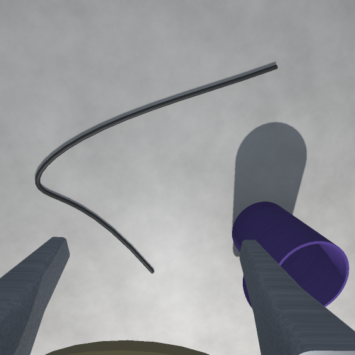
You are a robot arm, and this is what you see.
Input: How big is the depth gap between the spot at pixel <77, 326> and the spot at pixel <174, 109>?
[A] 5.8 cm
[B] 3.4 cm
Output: [A] 5.8 cm
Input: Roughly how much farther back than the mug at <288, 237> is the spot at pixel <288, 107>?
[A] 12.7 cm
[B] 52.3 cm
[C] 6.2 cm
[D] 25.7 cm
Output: [C] 6.2 cm
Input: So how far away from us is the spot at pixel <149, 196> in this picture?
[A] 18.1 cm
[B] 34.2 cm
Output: [B] 34.2 cm
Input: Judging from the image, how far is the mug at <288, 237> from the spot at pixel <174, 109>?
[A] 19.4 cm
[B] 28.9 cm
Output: [A] 19.4 cm
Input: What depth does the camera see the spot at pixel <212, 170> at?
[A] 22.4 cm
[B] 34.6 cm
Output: [B] 34.6 cm
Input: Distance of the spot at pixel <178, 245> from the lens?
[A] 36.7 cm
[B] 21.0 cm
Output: [A] 36.7 cm
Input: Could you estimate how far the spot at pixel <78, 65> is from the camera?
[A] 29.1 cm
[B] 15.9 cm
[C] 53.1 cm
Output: [A] 29.1 cm
